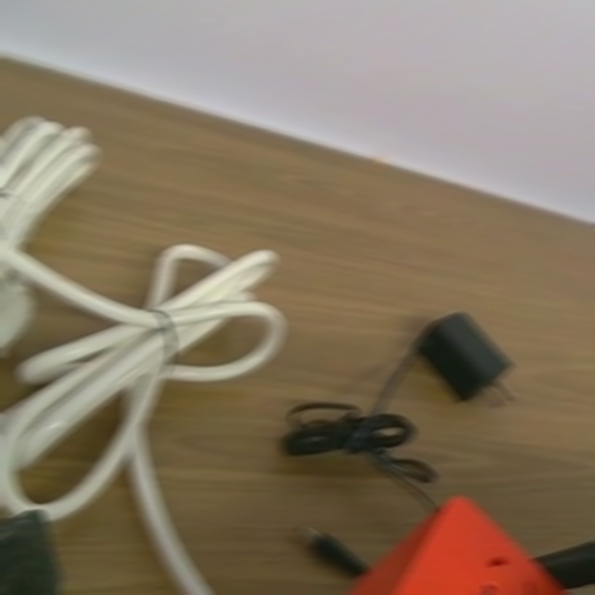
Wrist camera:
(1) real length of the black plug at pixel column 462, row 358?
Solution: approximately 7.1 cm
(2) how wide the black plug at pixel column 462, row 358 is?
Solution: approximately 3.9 cm
